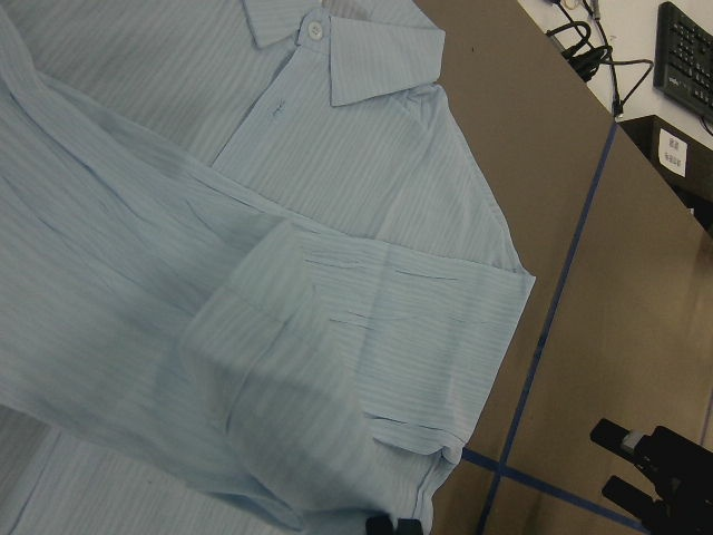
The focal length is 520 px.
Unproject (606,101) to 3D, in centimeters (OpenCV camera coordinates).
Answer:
(35.8, -24.2, 74.3)

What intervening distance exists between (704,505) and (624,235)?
30.7 centimetres

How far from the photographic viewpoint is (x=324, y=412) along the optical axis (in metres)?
0.232

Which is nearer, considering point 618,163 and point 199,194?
point 199,194

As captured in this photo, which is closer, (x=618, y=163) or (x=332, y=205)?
(x=332, y=205)

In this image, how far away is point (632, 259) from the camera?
61.5cm

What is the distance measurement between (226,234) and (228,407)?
0.122 m

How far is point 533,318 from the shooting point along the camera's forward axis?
51.4 cm

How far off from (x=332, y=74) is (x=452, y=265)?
0.186m

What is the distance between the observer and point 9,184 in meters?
0.267

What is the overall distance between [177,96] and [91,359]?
0.164m

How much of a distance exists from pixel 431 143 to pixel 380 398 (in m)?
0.212

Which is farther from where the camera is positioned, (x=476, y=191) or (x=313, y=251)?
(x=476, y=191)

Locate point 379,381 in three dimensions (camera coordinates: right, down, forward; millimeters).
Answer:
(17, 86, 403)

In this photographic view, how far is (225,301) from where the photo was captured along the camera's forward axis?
28.8cm

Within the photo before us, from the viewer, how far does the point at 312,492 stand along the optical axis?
223 millimetres

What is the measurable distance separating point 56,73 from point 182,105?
6.8 centimetres

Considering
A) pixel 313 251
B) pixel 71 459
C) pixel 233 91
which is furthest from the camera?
pixel 313 251

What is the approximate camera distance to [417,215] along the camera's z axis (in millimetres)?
428

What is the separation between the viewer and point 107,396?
296 millimetres

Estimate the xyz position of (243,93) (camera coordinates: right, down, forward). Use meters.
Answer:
(-0.075, -0.117, 0.341)

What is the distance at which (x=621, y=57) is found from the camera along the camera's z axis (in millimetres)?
763

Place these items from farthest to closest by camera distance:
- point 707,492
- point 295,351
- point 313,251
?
point 707,492 → point 313,251 → point 295,351
